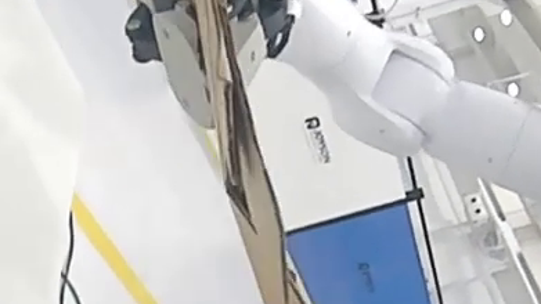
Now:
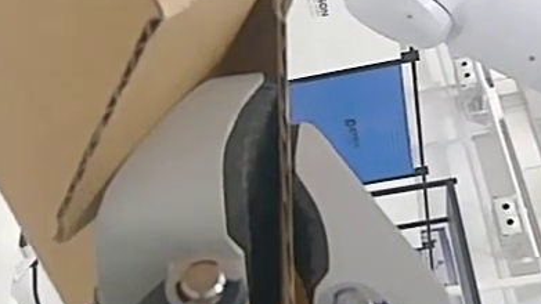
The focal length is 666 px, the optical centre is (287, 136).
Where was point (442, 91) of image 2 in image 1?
[454, 230]
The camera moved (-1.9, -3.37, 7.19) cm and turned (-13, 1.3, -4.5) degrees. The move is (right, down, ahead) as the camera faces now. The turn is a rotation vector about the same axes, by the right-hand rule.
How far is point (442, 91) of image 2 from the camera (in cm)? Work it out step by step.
Match in image 1: (454, 230)
Lens distortion: small
Without the rotation = (454, 230) rotated by (13, -1.3, 4.5) degrees = (435, 90)
Shift in x = 435 - 442 = -7 px, too small to triangulate
Estimated depth ≈ 582.1 cm
